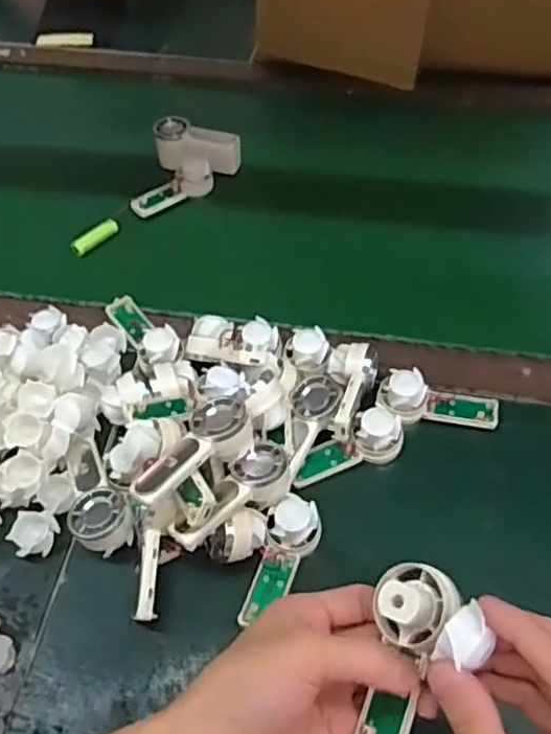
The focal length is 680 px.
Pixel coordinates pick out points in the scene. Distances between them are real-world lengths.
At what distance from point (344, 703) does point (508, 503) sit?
23.4cm

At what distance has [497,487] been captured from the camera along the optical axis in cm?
51.2

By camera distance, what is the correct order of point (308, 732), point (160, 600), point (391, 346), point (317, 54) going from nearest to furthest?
point (308, 732) < point (160, 600) < point (391, 346) < point (317, 54)

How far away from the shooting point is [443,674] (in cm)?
28.5

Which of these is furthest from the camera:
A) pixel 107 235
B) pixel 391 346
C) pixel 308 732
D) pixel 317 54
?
pixel 317 54

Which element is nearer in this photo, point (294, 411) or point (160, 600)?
point (160, 600)

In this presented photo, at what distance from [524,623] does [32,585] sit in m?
0.330

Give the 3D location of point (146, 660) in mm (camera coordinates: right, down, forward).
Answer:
(-82, 188, 435)

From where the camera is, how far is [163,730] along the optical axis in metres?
0.288

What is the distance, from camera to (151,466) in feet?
1.470

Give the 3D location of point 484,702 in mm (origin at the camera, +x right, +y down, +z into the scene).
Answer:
(86, 138, 278)

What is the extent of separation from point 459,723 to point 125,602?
25.3 cm

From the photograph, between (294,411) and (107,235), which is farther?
(107,235)

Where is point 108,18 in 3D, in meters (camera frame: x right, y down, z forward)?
(-0.248, -0.517, 1.021)

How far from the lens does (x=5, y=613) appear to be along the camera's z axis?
456mm

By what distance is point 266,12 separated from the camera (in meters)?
0.800

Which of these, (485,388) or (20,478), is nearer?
(20,478)

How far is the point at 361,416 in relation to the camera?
1.668 feet

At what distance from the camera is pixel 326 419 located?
50.4 centimetres

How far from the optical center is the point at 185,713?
29.0 centimetres

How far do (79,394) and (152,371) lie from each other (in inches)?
2.24

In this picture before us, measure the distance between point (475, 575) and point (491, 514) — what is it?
0.152 ft

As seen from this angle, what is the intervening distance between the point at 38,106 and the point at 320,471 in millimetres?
654
